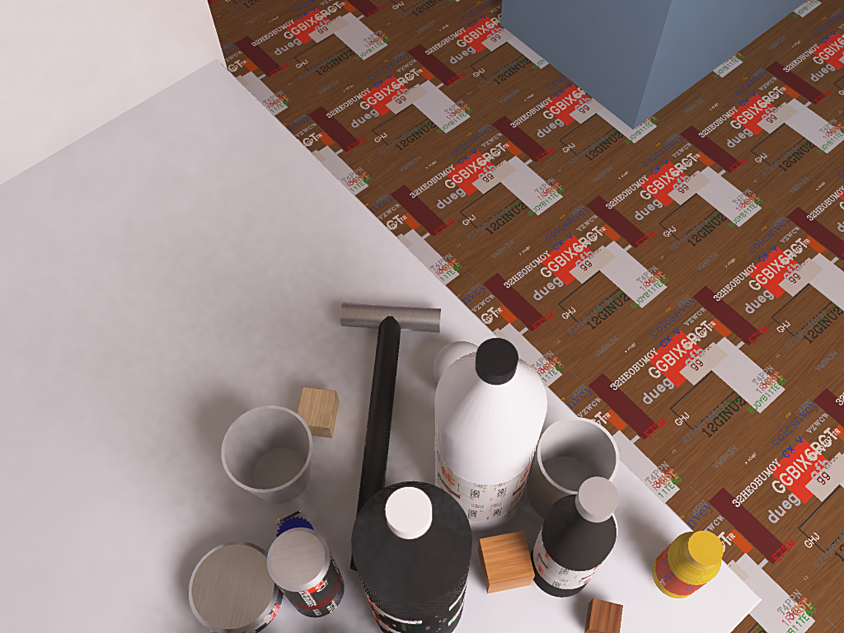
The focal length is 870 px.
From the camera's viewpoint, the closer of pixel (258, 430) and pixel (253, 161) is pixel (258, 430).
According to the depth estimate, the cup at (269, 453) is 90 cm from the camera.
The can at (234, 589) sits 81 cm from the camera.
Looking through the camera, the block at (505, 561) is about 81 cm away.
